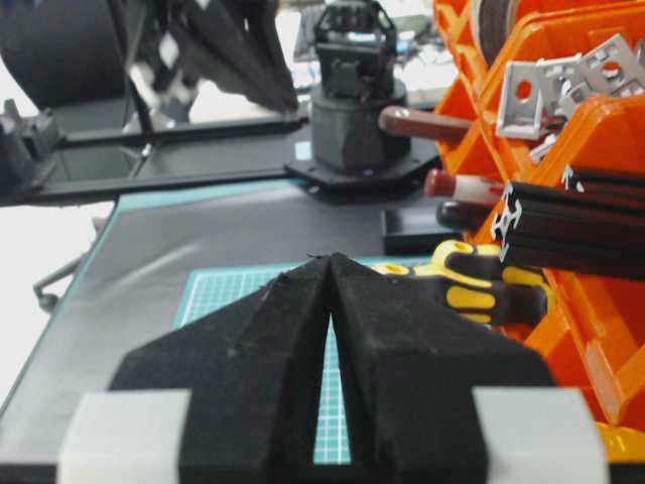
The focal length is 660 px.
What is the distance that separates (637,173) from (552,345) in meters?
0.089

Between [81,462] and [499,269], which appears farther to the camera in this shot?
[499,269]

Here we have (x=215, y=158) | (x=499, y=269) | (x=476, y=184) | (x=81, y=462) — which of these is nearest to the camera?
(x=81, y=462)

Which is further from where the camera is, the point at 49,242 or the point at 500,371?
the point at 49,242

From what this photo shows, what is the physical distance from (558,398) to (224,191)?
702mm

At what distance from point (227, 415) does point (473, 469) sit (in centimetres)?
2.5

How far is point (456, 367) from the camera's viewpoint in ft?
0.245

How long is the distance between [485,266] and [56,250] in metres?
1.524

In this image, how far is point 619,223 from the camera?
0.189 metres

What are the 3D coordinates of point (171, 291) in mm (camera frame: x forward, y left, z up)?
(608, 136, -37)

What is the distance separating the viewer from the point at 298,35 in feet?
4.166

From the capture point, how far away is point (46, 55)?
1687 millimetres

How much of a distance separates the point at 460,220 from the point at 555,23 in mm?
121

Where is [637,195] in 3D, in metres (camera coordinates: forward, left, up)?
(0.204, -0.099, 0.018)

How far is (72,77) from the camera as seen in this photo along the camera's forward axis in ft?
5.693

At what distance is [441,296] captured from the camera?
306 mm

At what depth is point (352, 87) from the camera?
668mm

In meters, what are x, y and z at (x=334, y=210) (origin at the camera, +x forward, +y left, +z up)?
(0.695, -0.016, 0.044)

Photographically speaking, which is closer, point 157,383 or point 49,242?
point 157,383

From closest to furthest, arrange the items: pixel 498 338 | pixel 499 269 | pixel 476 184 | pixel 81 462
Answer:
pixel 81 462, pixel 498 338, pixel 499 269, pixel 476 184

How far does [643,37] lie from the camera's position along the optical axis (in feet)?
0.990

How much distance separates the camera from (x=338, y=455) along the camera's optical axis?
1.421 feet
